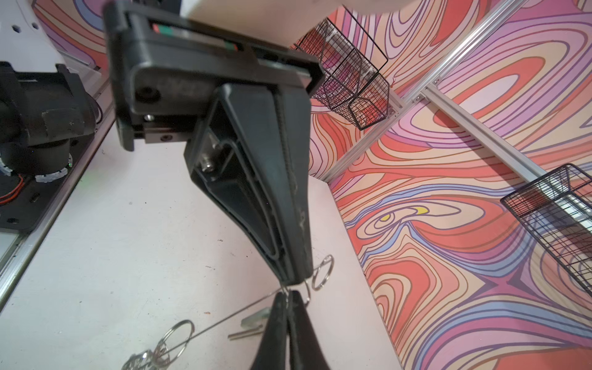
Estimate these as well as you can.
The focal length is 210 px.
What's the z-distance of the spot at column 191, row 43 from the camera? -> 7.2 cm
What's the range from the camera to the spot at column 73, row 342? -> 23.0 cm
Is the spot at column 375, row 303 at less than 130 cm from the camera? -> yes
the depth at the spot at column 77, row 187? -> 32.1 cm
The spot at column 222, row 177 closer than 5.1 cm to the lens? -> no
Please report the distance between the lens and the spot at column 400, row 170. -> 69.3 cm
